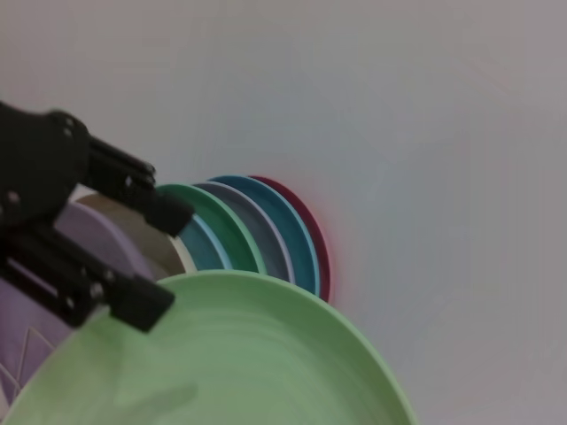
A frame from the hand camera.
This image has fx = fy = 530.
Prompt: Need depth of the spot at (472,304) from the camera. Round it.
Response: 0.43 m

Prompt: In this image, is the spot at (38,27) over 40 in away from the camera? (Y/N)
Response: N

